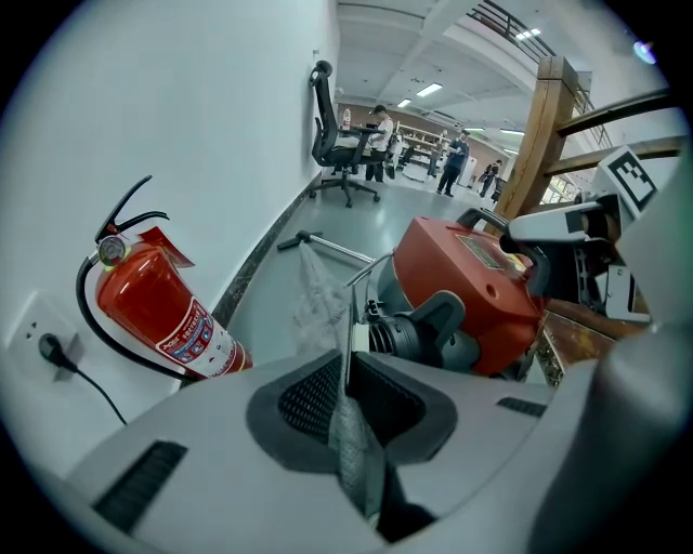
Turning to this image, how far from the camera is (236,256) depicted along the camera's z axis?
0.537 metres

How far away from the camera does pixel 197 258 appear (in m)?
0.346

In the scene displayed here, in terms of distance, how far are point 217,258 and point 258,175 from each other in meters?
0.401

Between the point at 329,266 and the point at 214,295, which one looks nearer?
the point at 214,295

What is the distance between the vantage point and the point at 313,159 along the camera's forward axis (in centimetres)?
149.5

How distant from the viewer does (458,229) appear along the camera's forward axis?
18.9 centimetres

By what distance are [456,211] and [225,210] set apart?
8.041 ft

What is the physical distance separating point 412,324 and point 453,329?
0.036 meters

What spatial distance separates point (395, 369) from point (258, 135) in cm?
83.3

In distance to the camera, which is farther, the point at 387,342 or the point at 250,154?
the point at 250,154

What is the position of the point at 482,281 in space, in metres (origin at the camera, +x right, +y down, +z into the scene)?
(0.114, 0.007, 0.113)

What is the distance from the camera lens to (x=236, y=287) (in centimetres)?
52.9

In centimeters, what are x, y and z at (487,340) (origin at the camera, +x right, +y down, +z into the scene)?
(12.7, 6.0, 11.3)

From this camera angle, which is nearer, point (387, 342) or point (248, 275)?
point (387, 342)

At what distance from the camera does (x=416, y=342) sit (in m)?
0.119

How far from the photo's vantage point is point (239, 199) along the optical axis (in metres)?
0.499

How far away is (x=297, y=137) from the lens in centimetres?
92.8
